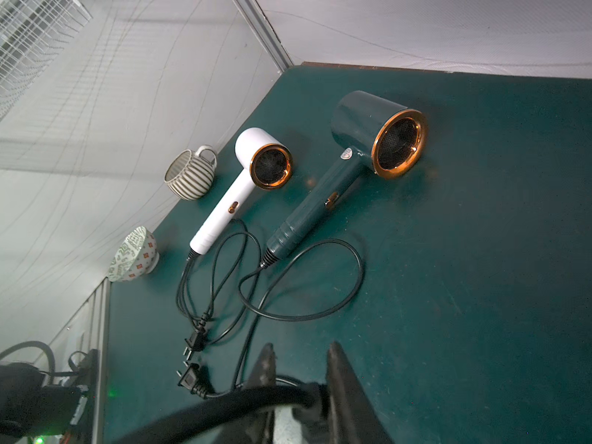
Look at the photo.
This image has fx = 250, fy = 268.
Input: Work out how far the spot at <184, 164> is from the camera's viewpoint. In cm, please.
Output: 59.8 cm.
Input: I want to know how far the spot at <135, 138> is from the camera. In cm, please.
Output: 59.6 cm.
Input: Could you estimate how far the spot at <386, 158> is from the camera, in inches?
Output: 11.9 in.
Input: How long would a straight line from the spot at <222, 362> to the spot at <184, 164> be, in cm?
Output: 43.8 cm.
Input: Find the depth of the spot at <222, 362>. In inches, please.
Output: 13.0 in.
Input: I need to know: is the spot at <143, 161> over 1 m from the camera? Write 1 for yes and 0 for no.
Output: 0
